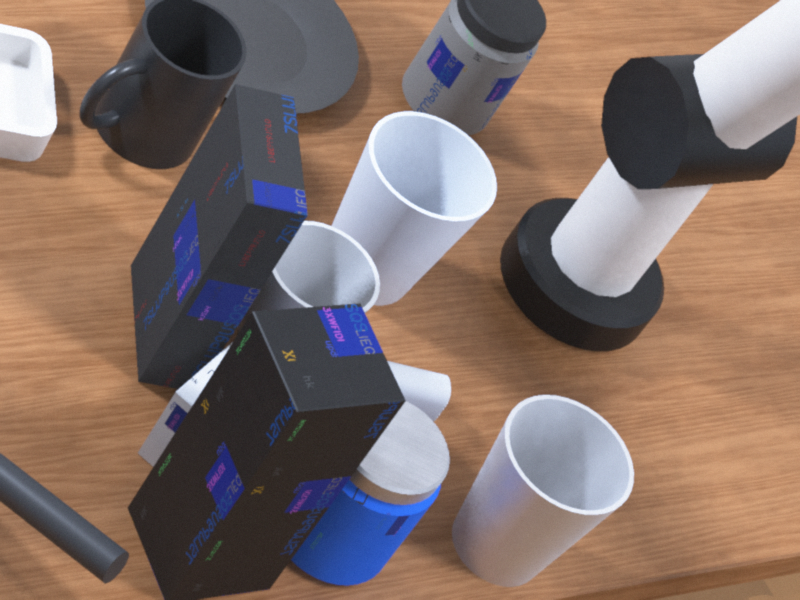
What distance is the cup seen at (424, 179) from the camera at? Estimated at 1.90 m.
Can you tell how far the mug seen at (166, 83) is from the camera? Looks like 1.83 m.
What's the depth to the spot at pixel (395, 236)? Looks like 1.84 m.
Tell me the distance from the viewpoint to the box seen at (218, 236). I'd estimate 1.68 m.
